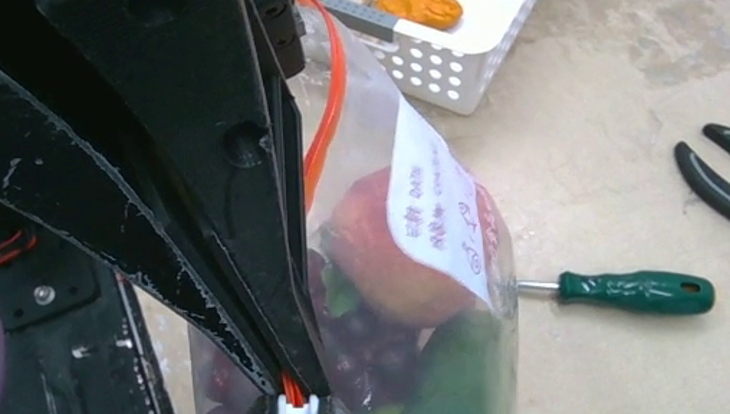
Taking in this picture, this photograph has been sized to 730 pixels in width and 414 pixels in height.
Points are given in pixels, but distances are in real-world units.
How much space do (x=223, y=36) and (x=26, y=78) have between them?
1.04 inches

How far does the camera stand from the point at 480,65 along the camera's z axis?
422 millimetres

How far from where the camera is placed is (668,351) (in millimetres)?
389

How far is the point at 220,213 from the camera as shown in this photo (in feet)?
0.355

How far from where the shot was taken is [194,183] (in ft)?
0.333

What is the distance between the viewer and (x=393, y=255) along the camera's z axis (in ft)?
0.632

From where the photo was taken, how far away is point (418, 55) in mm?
433

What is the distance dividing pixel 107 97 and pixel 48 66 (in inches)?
0.44

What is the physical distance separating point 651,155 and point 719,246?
0.076 m

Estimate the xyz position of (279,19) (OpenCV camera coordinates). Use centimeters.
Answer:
(-1.8, -3.9, 13.2)

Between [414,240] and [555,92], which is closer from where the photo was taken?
[414,240]

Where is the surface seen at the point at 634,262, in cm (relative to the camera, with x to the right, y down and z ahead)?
(17.3, 3.7, 41.9)

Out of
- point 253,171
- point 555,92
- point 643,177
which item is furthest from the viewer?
point 555,92

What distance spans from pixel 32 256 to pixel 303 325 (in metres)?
0.375

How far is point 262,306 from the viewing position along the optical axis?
0.403 ft

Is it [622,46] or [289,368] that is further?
[622,46]

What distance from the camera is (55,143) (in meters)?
0.087

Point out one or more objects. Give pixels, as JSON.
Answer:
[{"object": "zip-top bag", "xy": [436, 212]}]
